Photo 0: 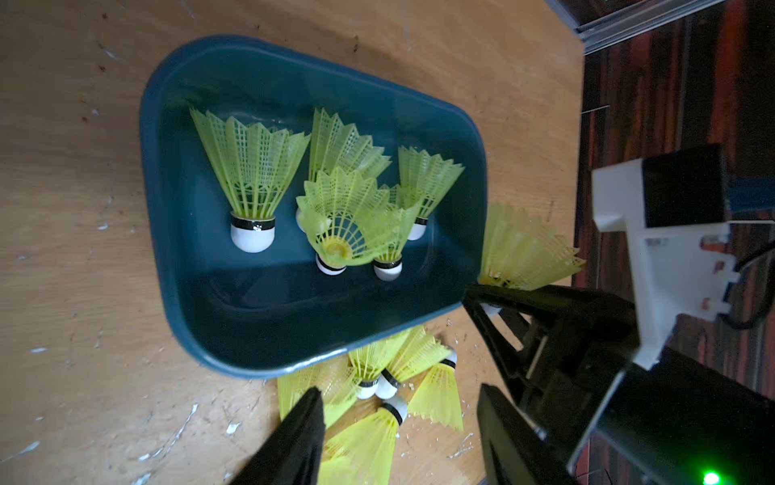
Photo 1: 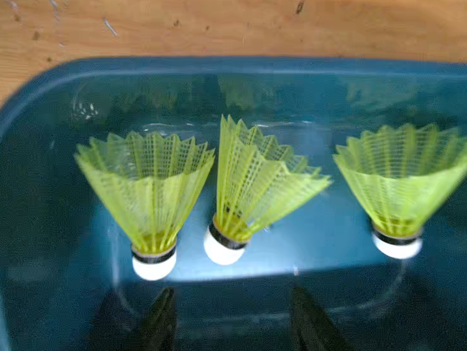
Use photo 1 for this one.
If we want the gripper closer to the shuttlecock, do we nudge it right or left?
right
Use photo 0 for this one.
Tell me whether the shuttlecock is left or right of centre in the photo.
left
